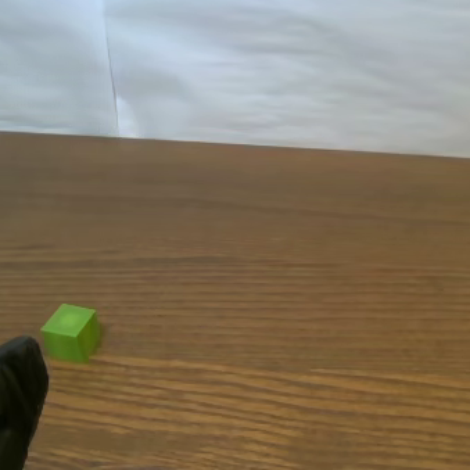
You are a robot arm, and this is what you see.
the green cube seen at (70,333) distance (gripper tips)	0.240 m
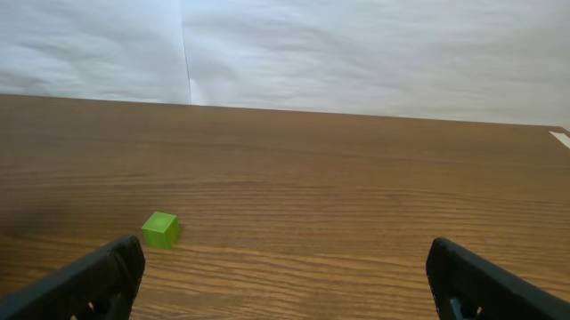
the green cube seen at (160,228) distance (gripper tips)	0.241 m
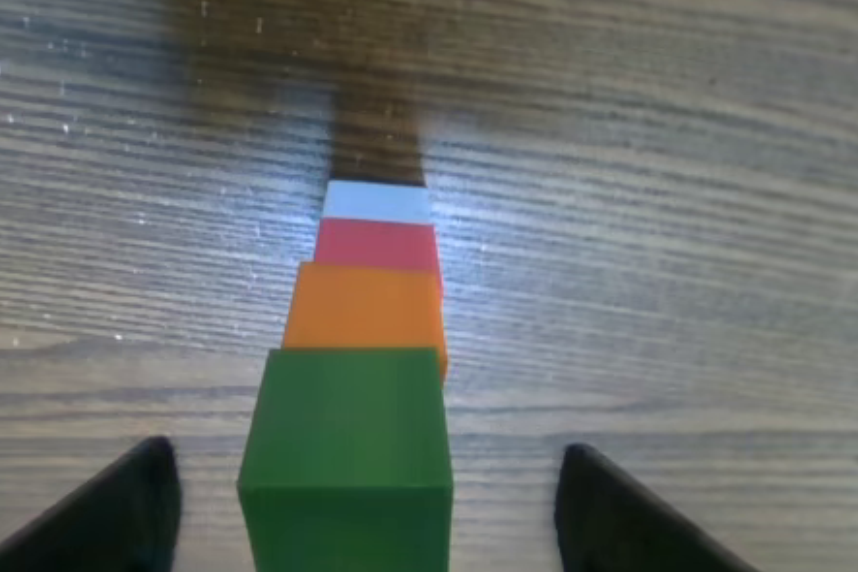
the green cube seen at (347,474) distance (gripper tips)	0.023 m
